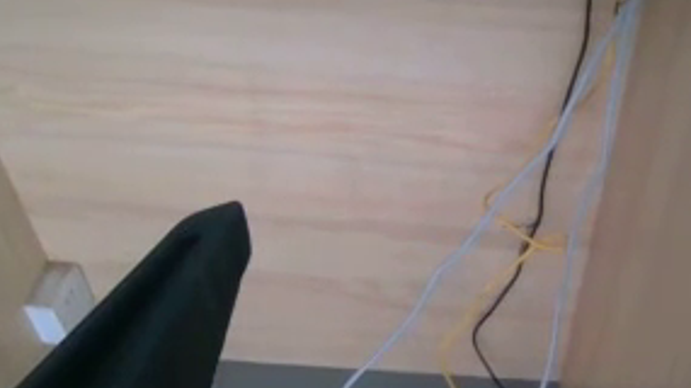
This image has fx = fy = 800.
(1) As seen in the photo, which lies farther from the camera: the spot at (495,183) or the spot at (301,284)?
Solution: The spot at (301,284).
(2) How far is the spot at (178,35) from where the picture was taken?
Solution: Approximately 89.5 cm.
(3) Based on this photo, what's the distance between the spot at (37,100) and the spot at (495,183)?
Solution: Approximately 51.9 cm.
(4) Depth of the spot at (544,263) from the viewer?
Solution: Approximately 100.2 cm.
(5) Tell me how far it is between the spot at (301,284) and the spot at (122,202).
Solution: Approximately 24.7 cm.
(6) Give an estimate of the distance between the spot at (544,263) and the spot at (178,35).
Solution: Approximately 49.7 cm.
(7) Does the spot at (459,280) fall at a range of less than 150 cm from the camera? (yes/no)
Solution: Yes.
